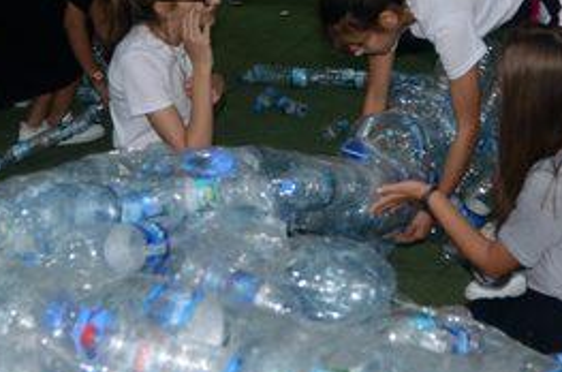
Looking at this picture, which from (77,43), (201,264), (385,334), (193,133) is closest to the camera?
(385,334)

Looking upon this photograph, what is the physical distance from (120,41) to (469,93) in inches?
50.2

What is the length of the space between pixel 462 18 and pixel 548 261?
0.95 metres

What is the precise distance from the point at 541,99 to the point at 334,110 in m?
3.37

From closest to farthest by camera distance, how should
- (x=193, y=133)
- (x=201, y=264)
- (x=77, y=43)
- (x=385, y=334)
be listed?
(x=385, y=334), (x=201, y=264), (x=193, y=133), (x=77, y=43)

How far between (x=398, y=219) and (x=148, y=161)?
3.45ft

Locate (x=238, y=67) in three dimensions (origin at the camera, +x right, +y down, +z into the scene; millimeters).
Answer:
(-286, -806, 7064)

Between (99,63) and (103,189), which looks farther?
(99,63)

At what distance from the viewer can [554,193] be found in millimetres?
2731

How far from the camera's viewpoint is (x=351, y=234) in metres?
3.89

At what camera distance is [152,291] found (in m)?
2.56

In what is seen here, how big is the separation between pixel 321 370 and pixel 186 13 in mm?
1715

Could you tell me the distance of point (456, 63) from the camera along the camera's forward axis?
11.2 feet

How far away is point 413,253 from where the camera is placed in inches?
171

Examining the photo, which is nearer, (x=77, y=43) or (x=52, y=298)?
(x=52, y=298)

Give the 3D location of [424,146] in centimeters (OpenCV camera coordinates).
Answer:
(61, -17, 438)

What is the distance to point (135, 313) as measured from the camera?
97.7 inches

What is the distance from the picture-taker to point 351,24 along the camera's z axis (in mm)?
3363

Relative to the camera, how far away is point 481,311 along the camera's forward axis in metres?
3.36

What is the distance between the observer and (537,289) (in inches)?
119

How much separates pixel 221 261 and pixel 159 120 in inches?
34.2

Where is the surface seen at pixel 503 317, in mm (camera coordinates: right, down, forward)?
(708, 419, 3238)

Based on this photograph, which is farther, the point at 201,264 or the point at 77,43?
the point at 77,43
